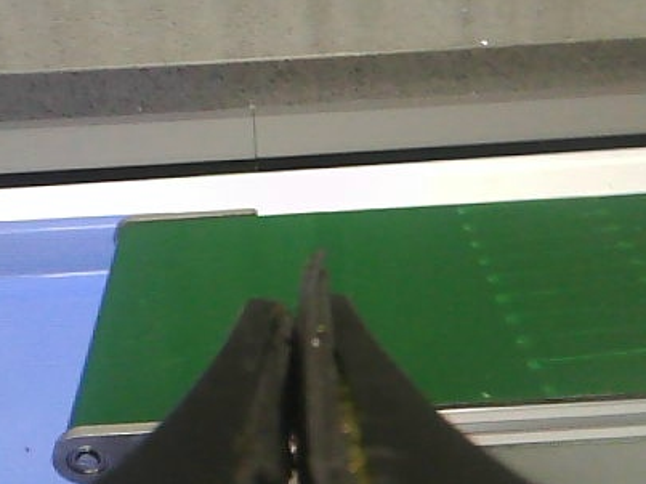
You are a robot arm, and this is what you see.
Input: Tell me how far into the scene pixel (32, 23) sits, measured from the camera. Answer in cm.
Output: 65.4 cm
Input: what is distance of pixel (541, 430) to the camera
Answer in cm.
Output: 33.2 cm
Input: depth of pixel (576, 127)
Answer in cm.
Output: 62.6 cm
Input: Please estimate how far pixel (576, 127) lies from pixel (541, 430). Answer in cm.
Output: 35.6 cm
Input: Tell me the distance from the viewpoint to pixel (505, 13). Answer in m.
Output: 0.632 m
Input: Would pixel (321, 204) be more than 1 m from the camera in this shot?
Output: No
